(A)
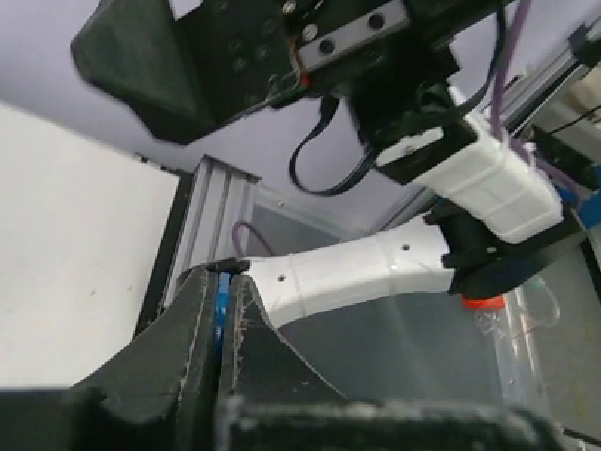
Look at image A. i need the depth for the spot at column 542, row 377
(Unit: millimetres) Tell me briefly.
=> The depth is 916 millimetres.
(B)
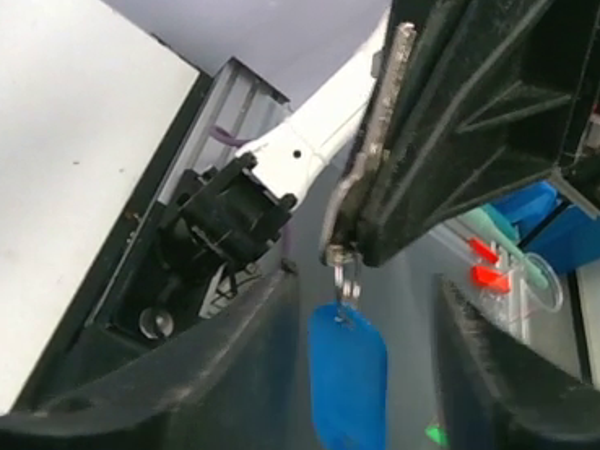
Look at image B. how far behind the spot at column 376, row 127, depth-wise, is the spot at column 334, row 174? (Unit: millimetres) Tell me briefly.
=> Close to 654 millimetres.
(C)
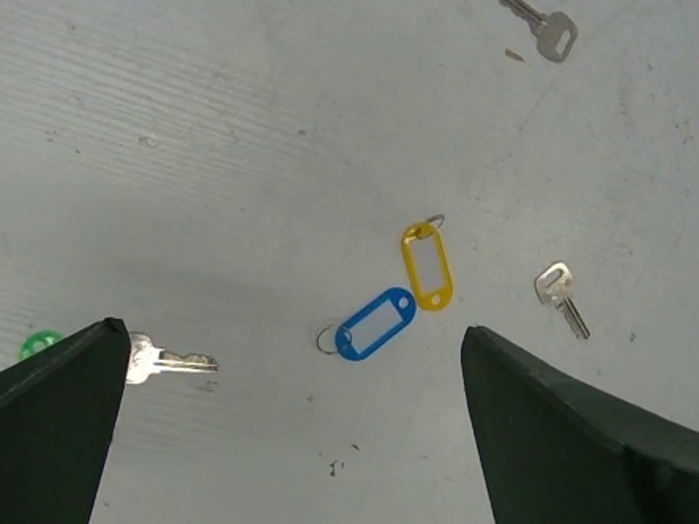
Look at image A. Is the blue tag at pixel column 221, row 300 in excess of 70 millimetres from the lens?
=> yes
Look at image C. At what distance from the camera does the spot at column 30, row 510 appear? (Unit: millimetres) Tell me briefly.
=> It's roughly 99 millimetres from the lens.
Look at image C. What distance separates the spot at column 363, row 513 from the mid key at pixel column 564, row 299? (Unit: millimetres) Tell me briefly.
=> Straight line: 166 millimetres.
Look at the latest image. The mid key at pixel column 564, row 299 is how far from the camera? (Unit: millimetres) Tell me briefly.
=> It's roughly 365 millimetres from the lens.
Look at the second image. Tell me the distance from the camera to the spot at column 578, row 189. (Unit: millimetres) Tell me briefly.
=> Around 1379 millimetres.
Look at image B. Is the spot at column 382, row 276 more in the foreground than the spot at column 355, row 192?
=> no
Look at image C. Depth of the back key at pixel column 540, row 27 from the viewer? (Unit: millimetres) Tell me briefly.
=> Around 336 millimetres.
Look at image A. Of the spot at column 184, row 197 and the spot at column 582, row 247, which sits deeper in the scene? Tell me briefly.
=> The spot at column 582, row 247 is the farther one.
